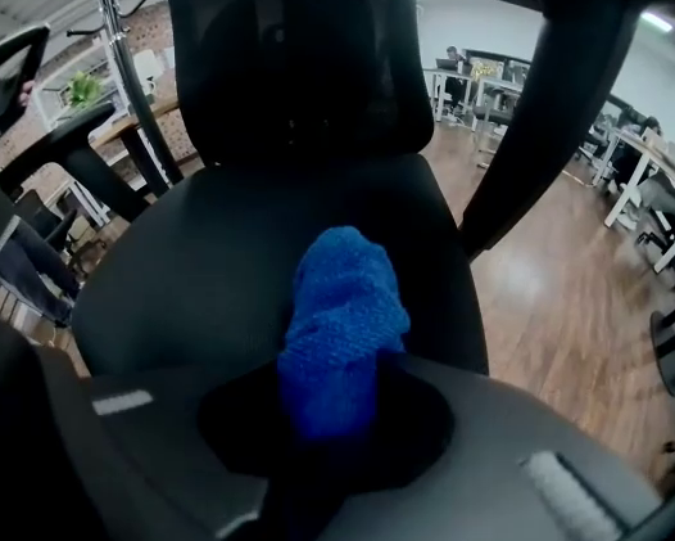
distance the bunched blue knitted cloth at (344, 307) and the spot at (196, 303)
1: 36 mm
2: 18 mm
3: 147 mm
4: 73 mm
3
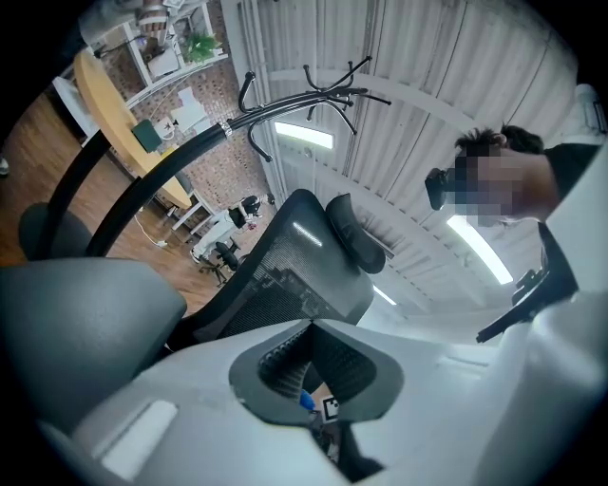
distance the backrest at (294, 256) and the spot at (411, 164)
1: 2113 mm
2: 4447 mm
1
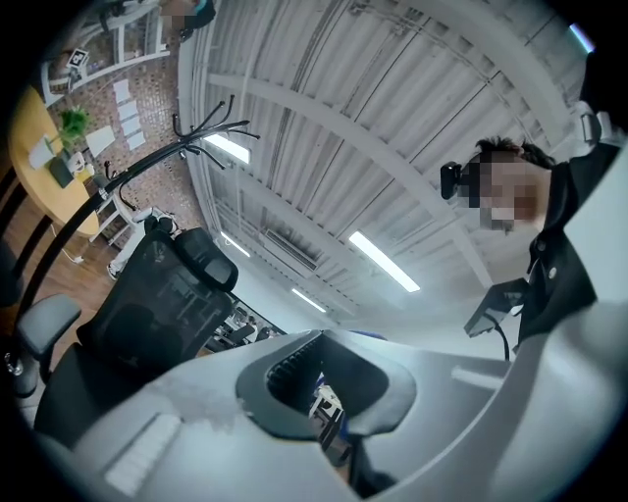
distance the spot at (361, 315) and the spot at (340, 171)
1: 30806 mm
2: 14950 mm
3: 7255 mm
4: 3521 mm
4
